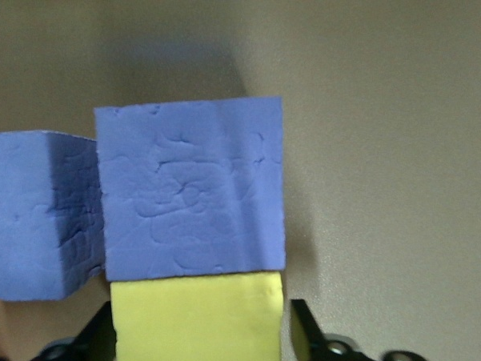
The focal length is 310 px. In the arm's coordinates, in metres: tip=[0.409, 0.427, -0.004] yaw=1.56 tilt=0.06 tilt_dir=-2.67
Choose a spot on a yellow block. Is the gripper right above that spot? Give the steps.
Yellow block: pixel (194, 328)
Going straight down, the gripper lands at: (206, 306)
Gap right in the picture ≈ 0.001 m
Gap up in the picture ≈ 0.017 m (measured parallel to the ground, though from here the point appears below the landing spot)
Picture right, in the arm's axes = (cos(yaw), sin(yaw)) = (cos(1.56), sin(1.56)) = (0.011, 1.000)
Picture up, in the arm's axes = (-sin(yaw), cos(yaw)) = (-1.000, 0.011)
Move = gap right × picture right + gap up × picture up = 0.001 × (0.011, 1.000) + 0.017 × (-1.000, 0.011) = (-0.017, 0.001) m
Goal = tip + move = (0.409, 0.427) + (-0.017, 0.001) = (0.392, 0.428) m
Distance to move = √((-0.017)² + 0.001²) = 0.017 m
Lined up (within 0.02 m)? 0.017 < 0.02, so yes
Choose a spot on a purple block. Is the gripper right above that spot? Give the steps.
Purple block: pixel (190, 188)
Going straight down, the gripper lands at: (206, 306)
Gap right in the picture ≈ 0.000 m
Gap up in the picture ≈ 0.065 m
Picture right, in the arm's axes = (cos(yaw), sin(yaw)) = (cos(1.56), sin(1.56)) = (0.011, 1.000)
Picture up, in the arm's axes = (-sin(yaw), cos(yaw)) = (-1.000, 0.011)
Move = gap right × picture right + gap up × picture up = 0.000 × (0.011, 1.000) + 0.065 × (-1.000, 0.011) = (-0.065, 0.001) m
Goal = tip + move = (0.409, 0.427) + (-0.065, 0.001) = (0.344, 0.428) m
Distance to move = √((-0.065)² + 0.001²) = 0.065 m
Lined up (within 0.02 m)? 0.065 ≥ 0.02, so no
